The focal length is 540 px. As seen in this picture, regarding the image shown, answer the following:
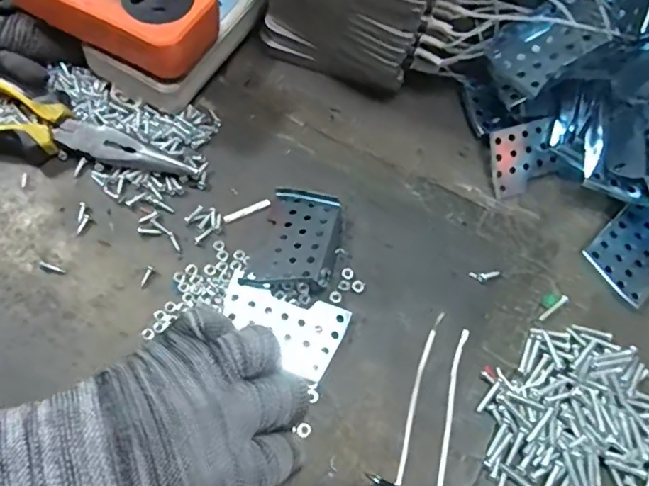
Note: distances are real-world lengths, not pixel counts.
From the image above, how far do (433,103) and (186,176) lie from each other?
181mm

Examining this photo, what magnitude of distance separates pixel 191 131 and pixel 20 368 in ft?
0.58

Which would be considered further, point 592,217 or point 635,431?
point 592,217

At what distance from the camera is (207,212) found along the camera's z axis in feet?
1.10

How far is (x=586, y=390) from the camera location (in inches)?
12.01

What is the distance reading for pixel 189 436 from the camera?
0.20 meters

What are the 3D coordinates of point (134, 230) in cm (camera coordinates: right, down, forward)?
(-11.9, -0.8, 33.0)

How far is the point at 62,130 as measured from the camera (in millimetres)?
339

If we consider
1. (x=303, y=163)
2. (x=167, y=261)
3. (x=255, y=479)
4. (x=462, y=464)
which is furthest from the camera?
(x=303, y=163)

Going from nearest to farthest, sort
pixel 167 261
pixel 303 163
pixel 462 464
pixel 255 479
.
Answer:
pixel 255 479 < pixel 462 464 < pixel 167 261 < pixel 303 163

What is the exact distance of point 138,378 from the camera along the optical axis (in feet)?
0.72

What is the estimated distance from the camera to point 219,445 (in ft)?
0.67

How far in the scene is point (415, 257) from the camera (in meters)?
0.34

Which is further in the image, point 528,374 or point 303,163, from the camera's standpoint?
point 303,163

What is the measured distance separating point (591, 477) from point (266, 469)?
0.18m

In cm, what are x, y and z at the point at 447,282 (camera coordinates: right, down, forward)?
(7.4, 2.4, 33.0)

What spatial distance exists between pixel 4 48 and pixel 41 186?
96 mm

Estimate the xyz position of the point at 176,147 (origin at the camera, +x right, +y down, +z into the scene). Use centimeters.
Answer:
(-9.8, -6.4, 35.2)

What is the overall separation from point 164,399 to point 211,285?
0.11 meters

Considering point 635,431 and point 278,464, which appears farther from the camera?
point 635,431

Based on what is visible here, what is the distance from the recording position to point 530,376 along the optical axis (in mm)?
310

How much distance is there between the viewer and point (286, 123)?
1.213ft

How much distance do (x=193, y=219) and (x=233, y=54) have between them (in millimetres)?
139
